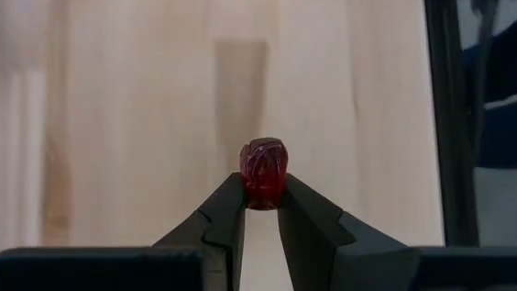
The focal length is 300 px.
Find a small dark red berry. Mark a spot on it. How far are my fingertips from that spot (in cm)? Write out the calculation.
Where the fingertips would meet: at (266, 188), depth ≈ 11.0 cm
Small dark red berry: at (262, 173), depth ≈ 9.7 cm
Ahead = object depth - fingertip depth = 9.7 - 11.0 = -1.3 cm
Right of the fingertips ≈ -0.2 cm
Down from the fingertips ≈ -0.7 cm
Distance = √(ahead² + right² + down²) = √((-1.3)² + (-0.2)² + (-0.7)²) = 1.5 cm
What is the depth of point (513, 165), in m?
0.181
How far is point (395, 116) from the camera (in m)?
0.179
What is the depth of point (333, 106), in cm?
17.6
